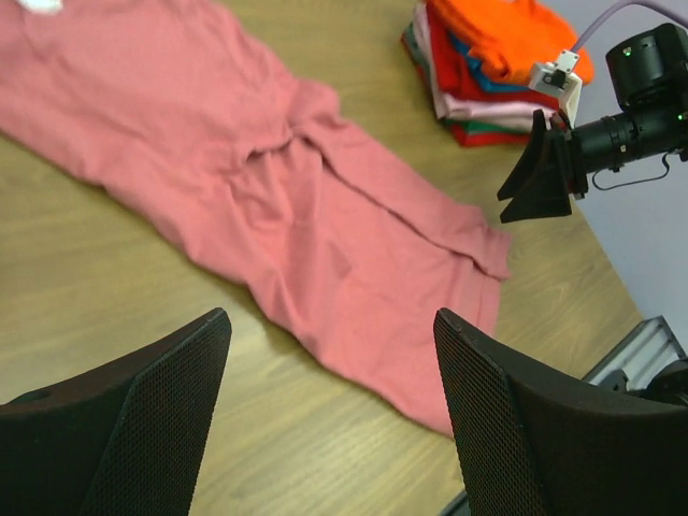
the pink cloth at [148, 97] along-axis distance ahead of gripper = 298 millimetres.
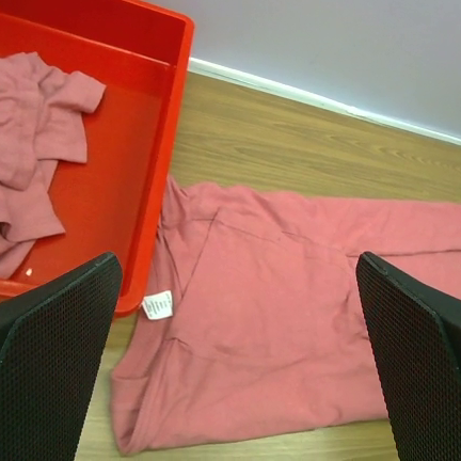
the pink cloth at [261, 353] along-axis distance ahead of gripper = 79 millimetres.
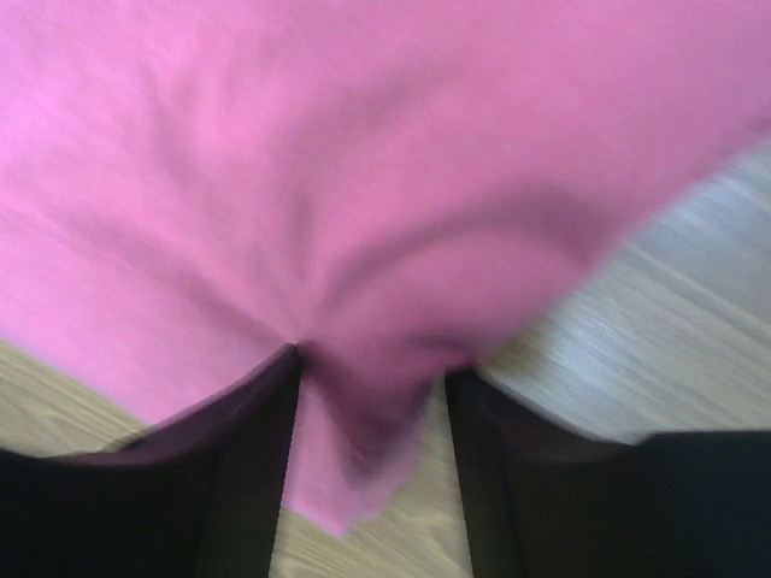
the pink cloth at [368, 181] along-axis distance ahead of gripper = 20 millimetres.
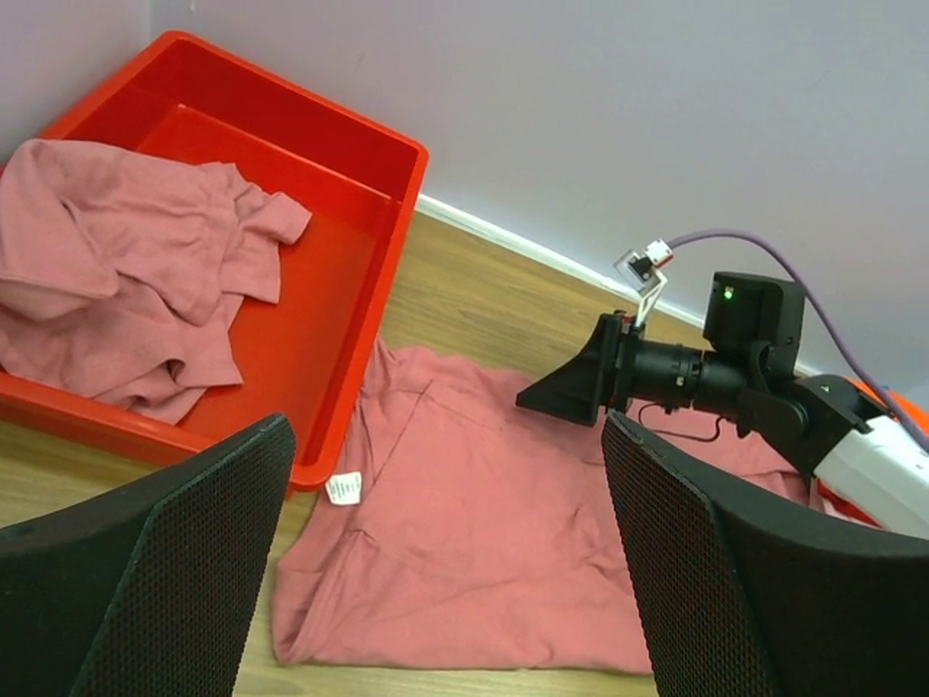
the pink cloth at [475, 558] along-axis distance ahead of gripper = 91 millimetres.
